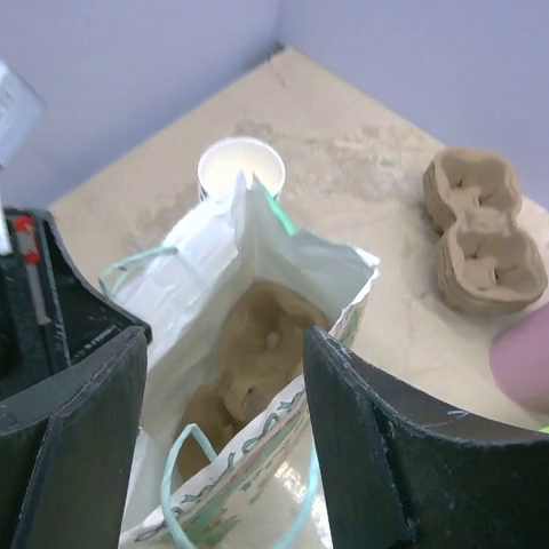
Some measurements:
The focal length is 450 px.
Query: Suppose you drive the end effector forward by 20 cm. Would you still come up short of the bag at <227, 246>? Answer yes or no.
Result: No
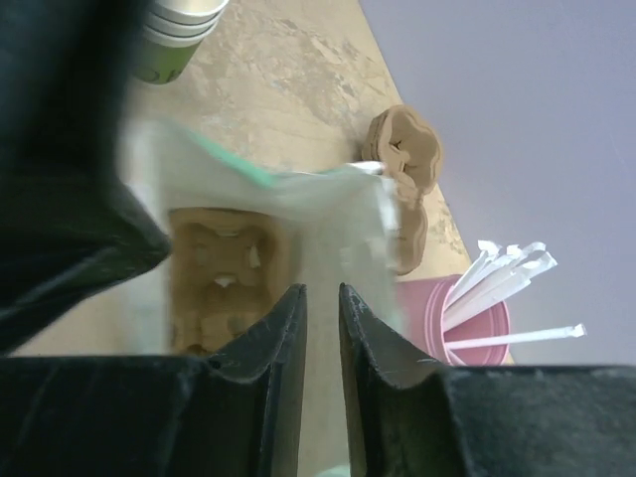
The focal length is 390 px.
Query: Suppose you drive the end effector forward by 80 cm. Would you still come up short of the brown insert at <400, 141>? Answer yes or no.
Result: No
